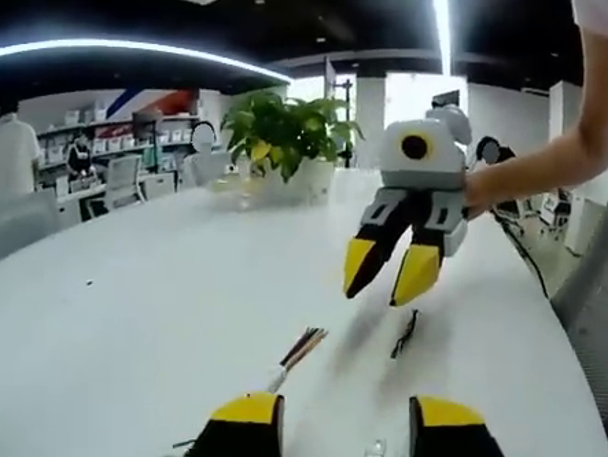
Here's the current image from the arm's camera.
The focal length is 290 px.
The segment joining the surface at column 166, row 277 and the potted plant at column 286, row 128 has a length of 454 mm.
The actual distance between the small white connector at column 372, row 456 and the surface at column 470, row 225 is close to 569 mm.
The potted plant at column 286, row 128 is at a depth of 675 mm.
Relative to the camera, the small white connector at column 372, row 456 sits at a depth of 124 mm.
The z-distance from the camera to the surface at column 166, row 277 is 372 mm.
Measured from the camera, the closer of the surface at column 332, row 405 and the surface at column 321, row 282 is the surface at column 332, row 405.
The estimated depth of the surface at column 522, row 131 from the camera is 3665 mm.
